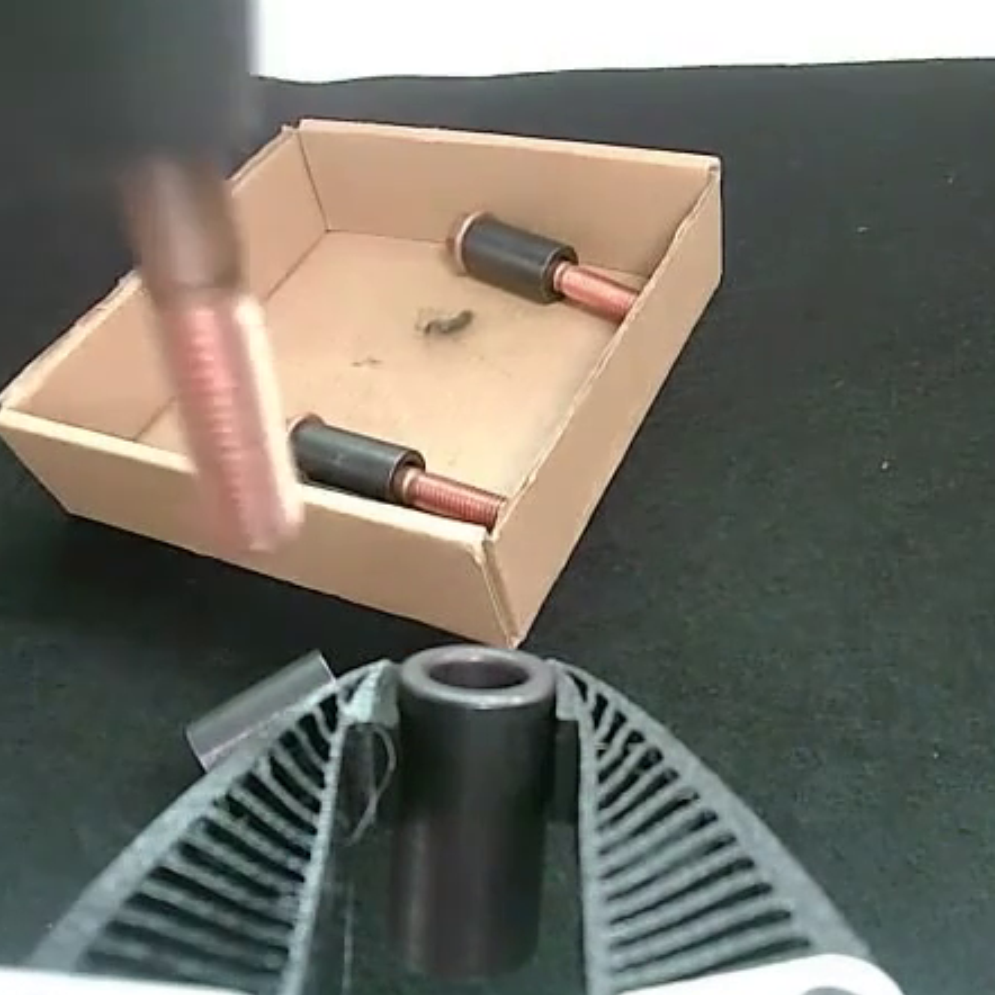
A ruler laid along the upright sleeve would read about 41 mm.
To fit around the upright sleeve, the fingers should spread 18 mm.
